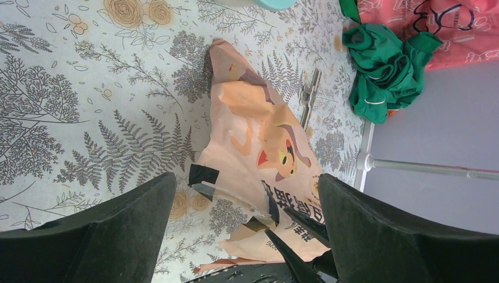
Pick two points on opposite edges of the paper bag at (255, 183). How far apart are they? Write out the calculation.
Actual size ≈ 26.4 cm
Opposite edges: (246, 61), (262, 261)
Apparent size = √((262 − 246)² + (261 − 61)²) = 201 px
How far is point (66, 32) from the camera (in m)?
0.235
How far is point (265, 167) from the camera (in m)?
0.297
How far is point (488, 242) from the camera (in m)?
0.044
